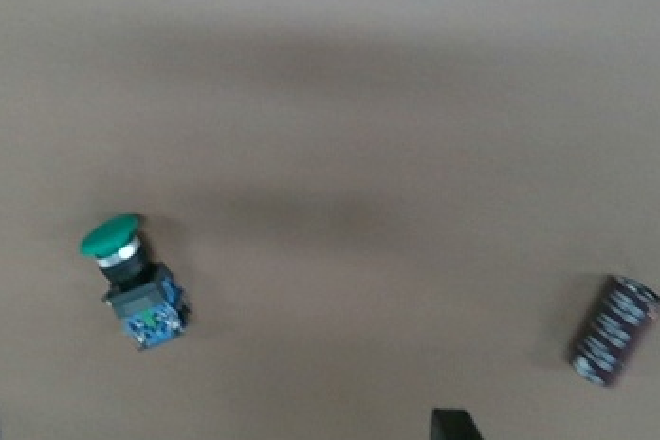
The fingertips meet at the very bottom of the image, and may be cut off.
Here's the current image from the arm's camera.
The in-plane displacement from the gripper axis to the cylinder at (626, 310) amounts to 222mm right and 58mm down.
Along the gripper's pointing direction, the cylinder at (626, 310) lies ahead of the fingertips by 256mm.
